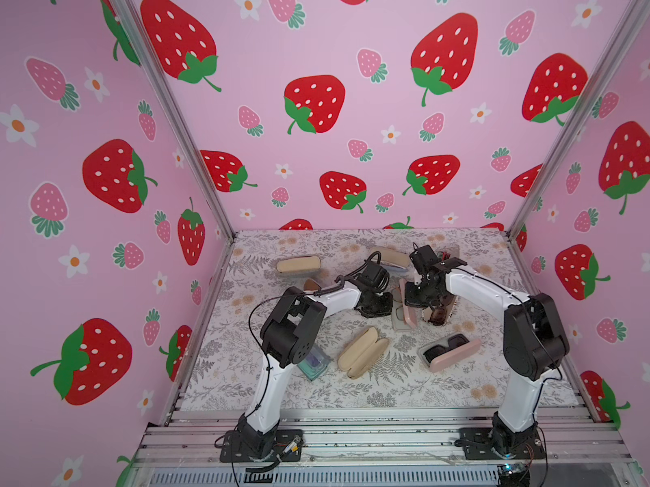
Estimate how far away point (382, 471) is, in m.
0.72
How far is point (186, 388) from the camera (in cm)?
85.5
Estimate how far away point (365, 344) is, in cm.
91.3
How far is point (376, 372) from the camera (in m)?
0.88
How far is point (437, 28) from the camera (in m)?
0.74
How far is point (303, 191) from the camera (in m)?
1.13
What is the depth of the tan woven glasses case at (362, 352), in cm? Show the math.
Physical span ≈ 9.4 cm
Opposite edges: (351, 341), (374, 364)
Span in pixels = √((374 - 351)² + (364 - 341)²) = 33 px
Focal length ≈ 300 px
Distance from the camera = focal length · physical span / span in pixels = 300 · 9.4 / 33 = 85.5 cm
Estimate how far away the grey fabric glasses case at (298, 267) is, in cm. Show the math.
Physical span ≈ 16.6 cm
Opposite edges: (276, 267), (321, 267)
Span in pixels = 321 - 276 = 45 px
Distance from the camera = focal length · physical span / span in pixels = 300 · 16.6 / 45 = 110.7 cm
